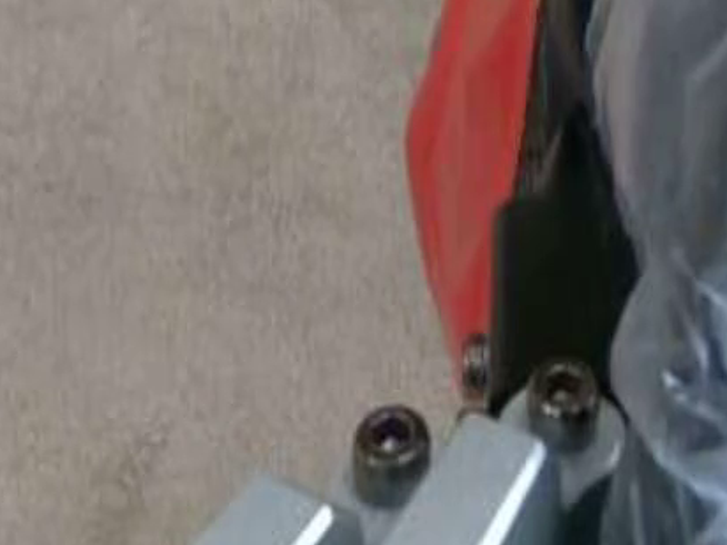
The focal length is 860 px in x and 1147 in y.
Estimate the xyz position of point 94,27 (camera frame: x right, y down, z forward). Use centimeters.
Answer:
(-12.5, -8.8, 43.3)

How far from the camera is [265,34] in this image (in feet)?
1.476

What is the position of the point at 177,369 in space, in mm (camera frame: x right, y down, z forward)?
(-83, 32, 424)

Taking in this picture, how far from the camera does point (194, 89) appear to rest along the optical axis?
1.442 feet

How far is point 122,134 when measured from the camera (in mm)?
430

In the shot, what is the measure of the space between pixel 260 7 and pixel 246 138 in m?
0.052

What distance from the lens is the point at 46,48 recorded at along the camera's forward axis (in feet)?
1.404

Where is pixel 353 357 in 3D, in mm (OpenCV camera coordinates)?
(-3, 31, 441)

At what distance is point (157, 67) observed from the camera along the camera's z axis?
17.20 inches

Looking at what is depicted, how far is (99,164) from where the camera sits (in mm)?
427

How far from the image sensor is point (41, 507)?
40.7 cm

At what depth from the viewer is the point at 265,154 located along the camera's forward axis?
443 millimetres

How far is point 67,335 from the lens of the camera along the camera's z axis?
416mm

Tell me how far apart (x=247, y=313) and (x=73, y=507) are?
9.5 centimetres
